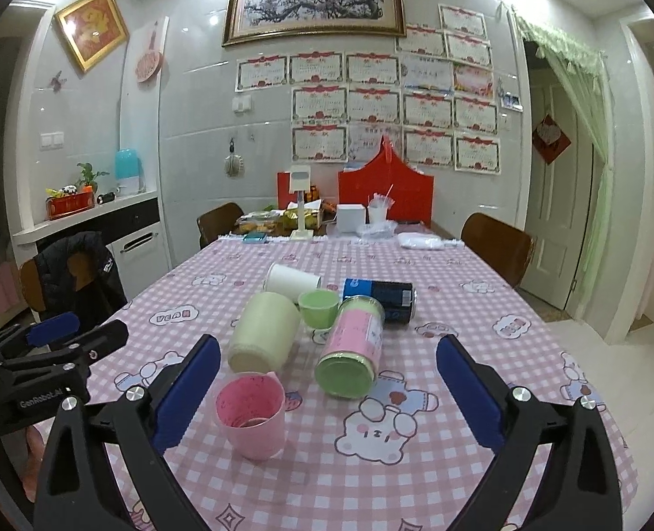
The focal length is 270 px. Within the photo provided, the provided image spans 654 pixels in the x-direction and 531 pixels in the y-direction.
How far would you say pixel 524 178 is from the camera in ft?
3.90

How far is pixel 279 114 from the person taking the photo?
1.21 metres

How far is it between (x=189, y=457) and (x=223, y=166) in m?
1.41

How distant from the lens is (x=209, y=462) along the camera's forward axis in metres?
0.19

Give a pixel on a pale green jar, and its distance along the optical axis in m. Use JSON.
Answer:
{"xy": [264, 331], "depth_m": 0.300}

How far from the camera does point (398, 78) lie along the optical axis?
1085 millimetres

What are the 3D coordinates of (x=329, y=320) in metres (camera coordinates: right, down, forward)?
(0.003, 0.084, 0.410)

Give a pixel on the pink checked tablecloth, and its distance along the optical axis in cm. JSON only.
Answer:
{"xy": [372, 482], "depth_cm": 18.4}

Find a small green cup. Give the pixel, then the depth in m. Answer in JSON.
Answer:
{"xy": [318, 308], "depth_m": 0.396}

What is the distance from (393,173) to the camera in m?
1.07

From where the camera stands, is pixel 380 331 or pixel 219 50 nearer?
pixel 380 331

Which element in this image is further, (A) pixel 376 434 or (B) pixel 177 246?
(B) pixel 177 246

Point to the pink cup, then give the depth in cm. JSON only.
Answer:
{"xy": [251, 415], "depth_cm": 24.9}

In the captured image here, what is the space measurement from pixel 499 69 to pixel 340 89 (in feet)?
3.02

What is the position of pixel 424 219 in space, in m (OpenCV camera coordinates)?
(0.428, -0.203, 1.139)

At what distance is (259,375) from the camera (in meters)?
0.23

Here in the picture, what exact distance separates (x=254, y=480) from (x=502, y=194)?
1.58m

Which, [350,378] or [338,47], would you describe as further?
[338,47]

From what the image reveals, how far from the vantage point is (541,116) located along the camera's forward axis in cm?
147.6

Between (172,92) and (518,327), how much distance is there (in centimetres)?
185.0

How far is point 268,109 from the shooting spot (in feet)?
3.94
